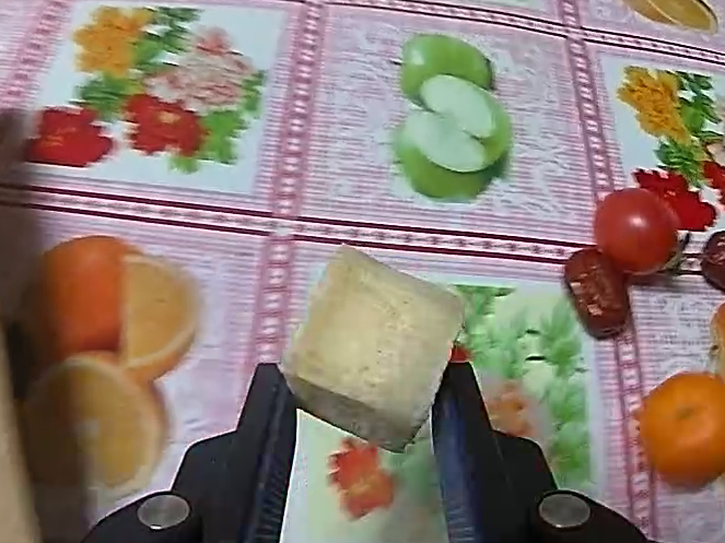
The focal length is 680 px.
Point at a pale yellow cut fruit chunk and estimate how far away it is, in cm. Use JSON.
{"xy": [367, 358], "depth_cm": 10.7}
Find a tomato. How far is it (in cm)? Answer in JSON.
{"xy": [634, 225], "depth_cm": 21.9}
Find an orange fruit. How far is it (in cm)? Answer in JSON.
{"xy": [696, 417], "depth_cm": 18.4}
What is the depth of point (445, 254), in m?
0.24
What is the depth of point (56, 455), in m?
0.18
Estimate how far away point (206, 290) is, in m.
0.22
